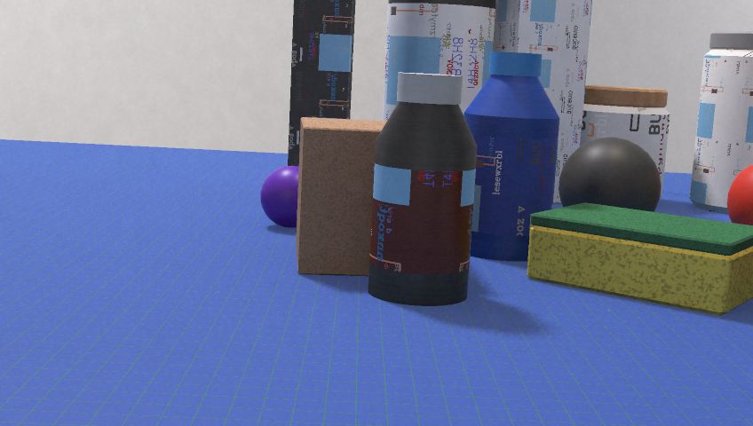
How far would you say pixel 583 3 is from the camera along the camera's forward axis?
78.1cm

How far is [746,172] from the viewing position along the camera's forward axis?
0.65 metres

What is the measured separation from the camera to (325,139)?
48.7 cm

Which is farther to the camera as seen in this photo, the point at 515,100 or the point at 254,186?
the point at 254,186

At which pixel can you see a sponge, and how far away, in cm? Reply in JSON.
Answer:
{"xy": [644, 256], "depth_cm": 47.4}

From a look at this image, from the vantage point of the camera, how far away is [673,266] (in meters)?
0.47

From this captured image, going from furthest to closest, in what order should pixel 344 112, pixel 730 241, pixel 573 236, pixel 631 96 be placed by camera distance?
pixel 631 96 > pixel 344 112 > pixel 573 236 > pixel 730 241

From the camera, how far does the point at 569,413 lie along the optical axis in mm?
318

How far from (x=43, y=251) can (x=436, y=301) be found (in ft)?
0.72

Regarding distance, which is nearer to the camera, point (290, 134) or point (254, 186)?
point (290, 134)

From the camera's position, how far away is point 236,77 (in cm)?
352.3

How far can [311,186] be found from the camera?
1.608ft

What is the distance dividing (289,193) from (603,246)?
209 mm

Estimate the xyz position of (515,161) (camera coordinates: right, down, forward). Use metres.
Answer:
(0.078, -0.029, 0.549)

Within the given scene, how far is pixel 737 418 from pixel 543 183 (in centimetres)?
25.3

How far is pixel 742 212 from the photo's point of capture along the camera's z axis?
25.16 inches

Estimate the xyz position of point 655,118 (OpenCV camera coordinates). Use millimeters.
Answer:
(228, -77, 796)

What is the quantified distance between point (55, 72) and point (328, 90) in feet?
8.48

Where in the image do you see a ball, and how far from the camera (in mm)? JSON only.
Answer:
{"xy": [611, 176], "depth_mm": 622}
